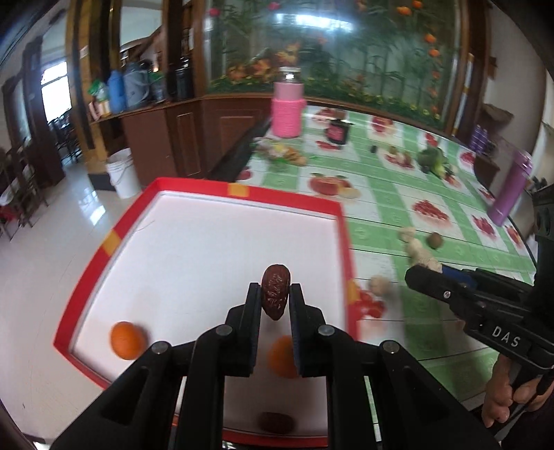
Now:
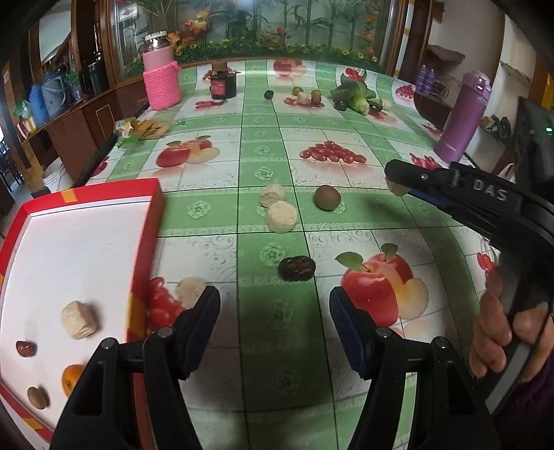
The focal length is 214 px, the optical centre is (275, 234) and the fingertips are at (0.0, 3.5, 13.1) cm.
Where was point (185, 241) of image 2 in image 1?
[359, 252]
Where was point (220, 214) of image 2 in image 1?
[376, 239]
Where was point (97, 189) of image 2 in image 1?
[278, 196]
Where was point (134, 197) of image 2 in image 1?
[316, 212]
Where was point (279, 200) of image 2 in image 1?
[413, 238]
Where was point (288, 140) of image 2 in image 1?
[401, 194]
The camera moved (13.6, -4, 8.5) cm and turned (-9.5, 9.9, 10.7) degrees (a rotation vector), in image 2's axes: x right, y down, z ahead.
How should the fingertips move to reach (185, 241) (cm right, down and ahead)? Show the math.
Same point in image 1: (359, 252)
Lens distortion: too large to triangulate
Estimated depth ≈ 17.4 cm
Right of the camera ≈ -7.8 cm
Down from the camera ≈ 0.6 cm
From the fingertips = (right, down, depth) − fingertips = (-7.8, 0.6, 17.4) − (0.0, 3.5, 13.1) = (-7.8, -2.9, 4.3) cm
Between the fingers? no
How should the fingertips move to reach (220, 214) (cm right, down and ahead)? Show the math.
Same point in image 1: (376, 239)
Lens distortion: too large to triangulate
Estimated depth ≈ 19.4 cm
Right of the camera = (x − centre x) × depth ÷ focal length = (220 − 275) × 19.4 ÷ 214 = -5.0 cm
Down from the camera = (y − centre y) × depth ÷ focal length = (214 − 234) × 19.4 ÷ 214 = -1.8 cm
From the fingertips = (right, down, depth) − fingertips = (-5.0, -1.8, 19.4) − (0.0, 3.5, 13.1) = (-5.0, -5.3, 6.3) cm
Between the fingers? no
